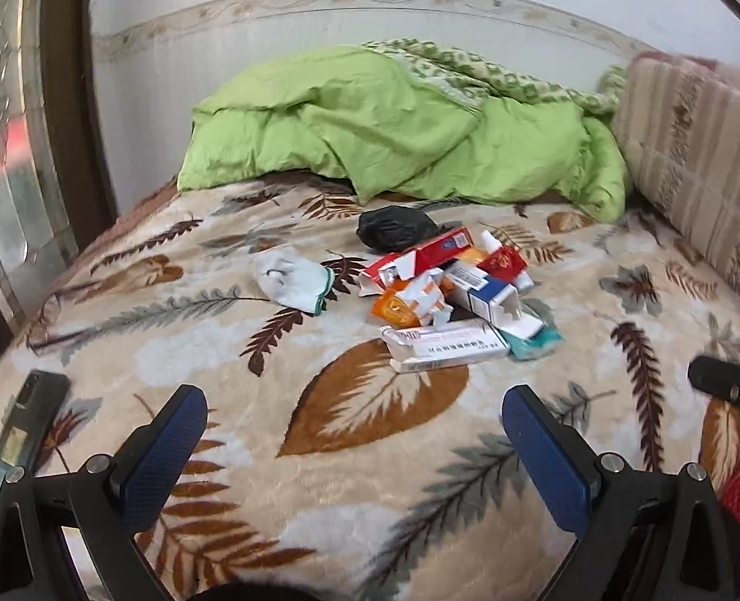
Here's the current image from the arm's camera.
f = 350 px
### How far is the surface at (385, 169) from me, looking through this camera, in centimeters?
Approximately 64.3 centimeters.

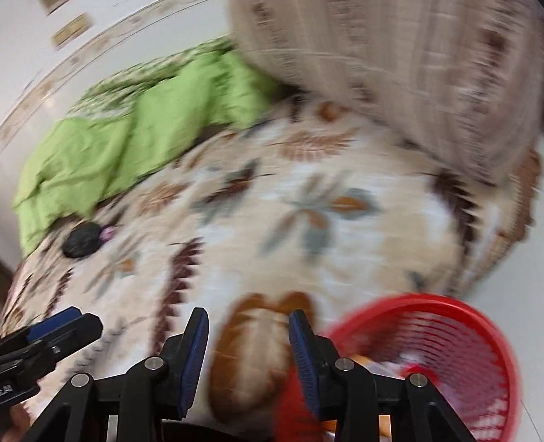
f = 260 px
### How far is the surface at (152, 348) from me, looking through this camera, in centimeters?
Approximately 24.7 centimeters.

